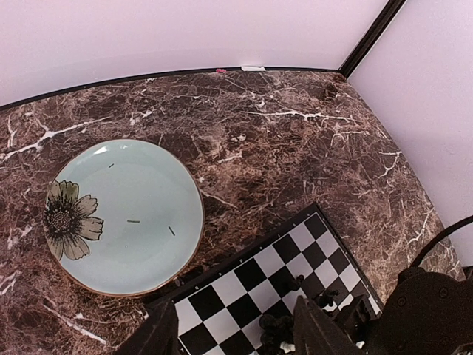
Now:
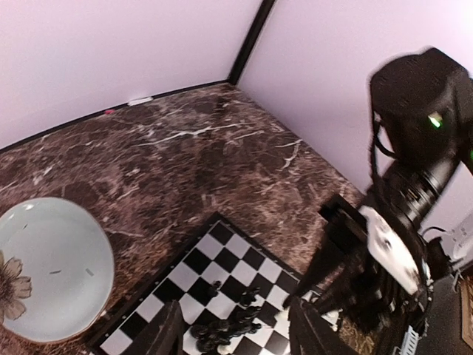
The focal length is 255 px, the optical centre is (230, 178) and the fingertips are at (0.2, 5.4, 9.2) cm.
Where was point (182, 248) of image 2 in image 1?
[275, 230]
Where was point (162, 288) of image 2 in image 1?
[245, 267]
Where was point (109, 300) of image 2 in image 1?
[186, 266]
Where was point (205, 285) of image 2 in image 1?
[288, 275]
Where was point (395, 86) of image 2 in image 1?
out of view
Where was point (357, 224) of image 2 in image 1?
out of view
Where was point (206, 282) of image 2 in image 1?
[289, 273]
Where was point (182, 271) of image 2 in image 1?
[269, 255]
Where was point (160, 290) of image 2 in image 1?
[242, 269]
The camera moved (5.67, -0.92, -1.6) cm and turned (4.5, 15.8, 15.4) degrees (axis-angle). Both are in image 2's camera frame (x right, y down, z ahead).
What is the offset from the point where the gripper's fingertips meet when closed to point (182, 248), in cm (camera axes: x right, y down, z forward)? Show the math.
In image 1: (275, 230)
Lens distortion: too large to triangulate
Estimated depth ≈ 34.4 cm
Right of the camera ≈ -6.7 cm
Down from the camera ≈ 9.7 cm
From the fingertips = (right, down, depth) − fingertips = (-6.7, 9.7, 34.4) − (0.2, 5.4, 9.2) = (-6.9, 4.3, 25.2) cm
Would closing now pinch that exact spot? no
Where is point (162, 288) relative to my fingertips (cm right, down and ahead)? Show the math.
In image 1: (245, 267)
Lens distortion: too large to triangulate
Estimated depth ≈ 29.6 cm
Right of the camera ≈ -8.6 cm
Down from the camera ≈ 13.9 cm
From the fingertips = (right, down, depth) − fingertips = (-8.6, 13.9, 29.6) − (0.2, 5.4, 9.2) = (-8.8, 8.5, 20.4) cm
Would closing now pinch that exact spot? no
